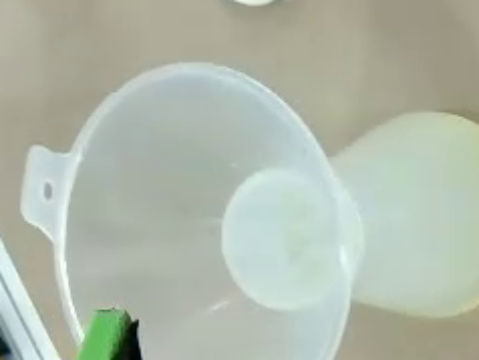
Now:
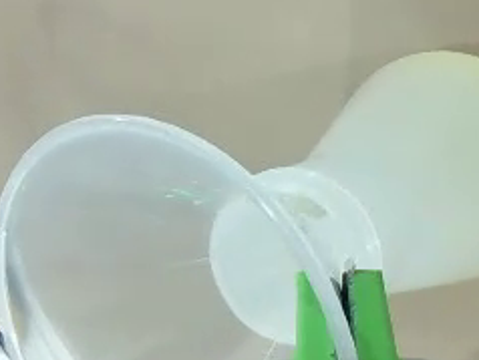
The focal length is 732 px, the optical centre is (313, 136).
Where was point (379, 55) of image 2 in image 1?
[379, 116]
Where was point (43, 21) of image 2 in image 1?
[81, 71]
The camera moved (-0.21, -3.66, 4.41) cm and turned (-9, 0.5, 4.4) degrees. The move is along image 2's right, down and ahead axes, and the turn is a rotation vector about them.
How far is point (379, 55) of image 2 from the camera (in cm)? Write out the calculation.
In image 1: (379, 116)
Lens distortion: small
With the camera's turn undone = (379, 116) rotated by (9, -0.5, -4.4) degrees = (367, -5)
Shift in y = -5 - 55 = -60 px
Pixels from centre = -5 - 136 = -141 px
Depth = (focal length × move down - pixels from centre × move ahead) / shift = (732 × (-3.66) - (-141) × 4.41) / (-60) = (-2679.12 - (-621.81)) / (-60) = -2057.31 / (-60) = 34.3 cm
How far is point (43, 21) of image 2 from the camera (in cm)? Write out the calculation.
In image 1: (81, 71)
Lens distortion: too large to triangulate
Estimated depth ≈ 43.6 cm
